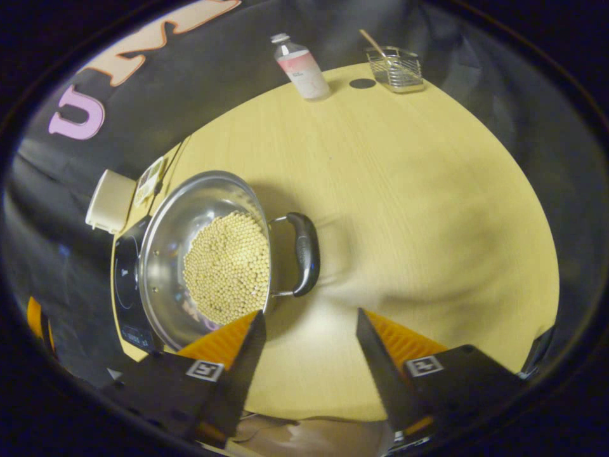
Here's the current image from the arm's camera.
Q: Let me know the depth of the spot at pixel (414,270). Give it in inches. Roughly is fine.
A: 7 inches
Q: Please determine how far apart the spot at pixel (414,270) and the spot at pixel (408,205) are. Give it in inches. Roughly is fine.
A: 3 inches
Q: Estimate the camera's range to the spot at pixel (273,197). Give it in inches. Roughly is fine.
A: 11 inches
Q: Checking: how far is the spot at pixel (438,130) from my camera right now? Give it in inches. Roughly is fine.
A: 9 inches
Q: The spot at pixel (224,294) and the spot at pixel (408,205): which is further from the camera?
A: the spot at pixel (224,294)
